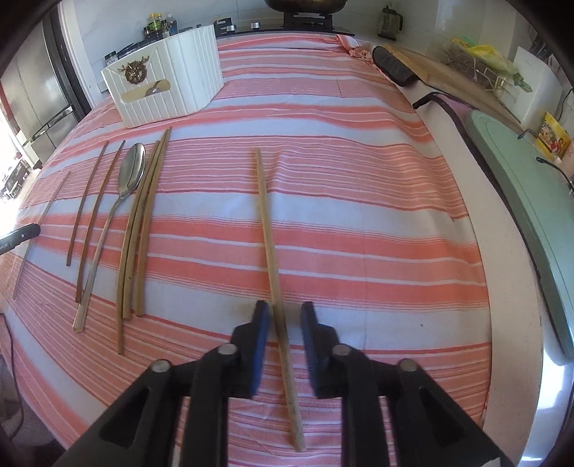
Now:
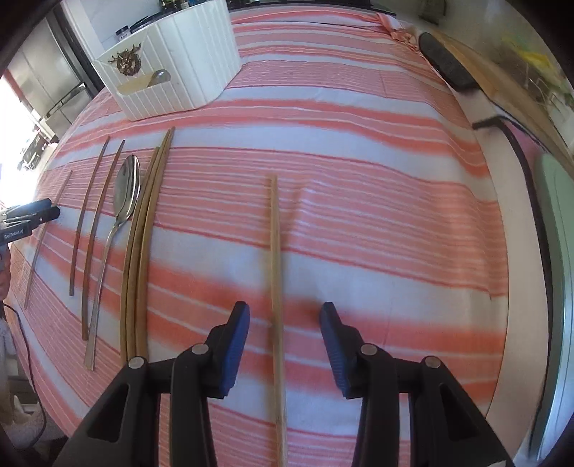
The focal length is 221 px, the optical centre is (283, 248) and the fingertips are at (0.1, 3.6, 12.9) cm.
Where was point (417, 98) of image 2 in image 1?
[368, 95]
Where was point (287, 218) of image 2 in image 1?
[270, 173]
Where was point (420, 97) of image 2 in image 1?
[370, 94]
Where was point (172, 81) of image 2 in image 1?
[171, 89]
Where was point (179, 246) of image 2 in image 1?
[180, 202]
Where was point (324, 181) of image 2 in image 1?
[297, 150]
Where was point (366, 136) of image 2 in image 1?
[327, 122]
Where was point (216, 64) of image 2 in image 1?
[206, 79]
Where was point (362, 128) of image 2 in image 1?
[324, 117]
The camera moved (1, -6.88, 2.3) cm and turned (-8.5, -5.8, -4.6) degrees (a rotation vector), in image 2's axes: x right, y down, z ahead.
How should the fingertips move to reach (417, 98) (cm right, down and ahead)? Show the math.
Same point in image 1: (368, 95)
Lens distortion: noticeable, but triangulation still works here
Without the rotation = (368, 95) rotated by (8.5, 5.8, 4.6) degrees = (424, 40)
Shift in y = 40 − 98 = -58 px
Pixels from centre = 40 − 248 = -208 px
Depth = (focal length × move down − pixels from centre × move ahead) / shift = (221 × (-6.88) − (-208) × 2.3) / (-58) = (-1520.48 − (-478.4)) / (-58) = -1042.08 / (-58) = 18.0 cm
Right of the camera ≈ 16.0 cm
Down from the camera ≈ -17.9 cm
Offset = (right, down, depth) − fingertips = (16.0, -17.9, 18.0) − (0.1, 3.6, 12.9) = (15.9, -21.5, 5.1) cm
Between the fingers? no
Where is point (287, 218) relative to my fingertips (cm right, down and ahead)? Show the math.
Same point in image 1: (270, 173)
Lens distortion: small
Without the rotation = (270, 173) rotated by (8.5, 5.8, 4.6) degrees = (300, 134)
Shift in y = 134 − 218 = -84 px
Pixels from centre = 134 − 248 = -114 px
Depth = (focal length × move down − pixels from centre × move ahead) / shift = (221 × (-6.88) − (-114) × 2.3) / (-84) = (-1520.48 − (-262.2)) / (-84) = -1258.28 / (-84) = 15.0 cm
Right of the camera = (x − centre x) × depth / focal length = (287 − 283) × 15.0 / 221 = 0.3 cm
Down from the camera = (y − centre y) × depth / focal length = (218 − 248) × 15.0 / 221 = -2.0 cm
Offset = (right, down, depth) − fingertips = (0.3, -2.0, 15.0) − (0.1, 3.6, 12.9) = (0.2, -5.6, 2.1) cm
Between the fingers? no
